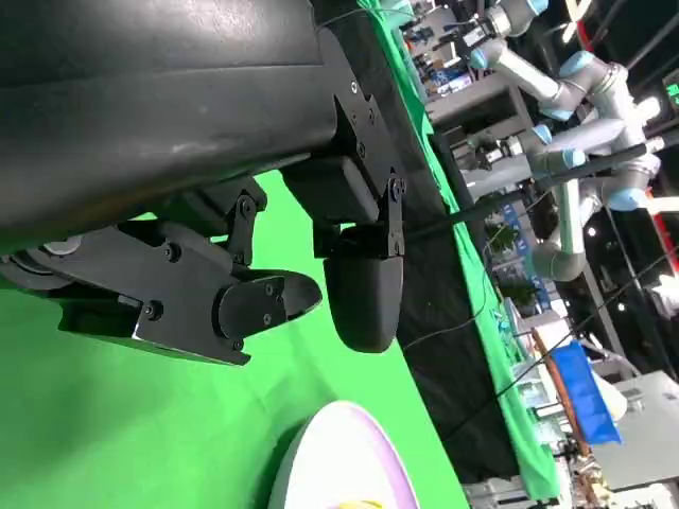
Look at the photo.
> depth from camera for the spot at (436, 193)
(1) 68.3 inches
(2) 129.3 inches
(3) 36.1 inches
3
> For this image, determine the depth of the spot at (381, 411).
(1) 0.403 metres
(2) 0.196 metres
1
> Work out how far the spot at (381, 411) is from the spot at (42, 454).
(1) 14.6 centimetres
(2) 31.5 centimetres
2
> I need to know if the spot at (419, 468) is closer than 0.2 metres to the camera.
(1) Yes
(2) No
2
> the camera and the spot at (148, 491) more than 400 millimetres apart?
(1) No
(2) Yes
1
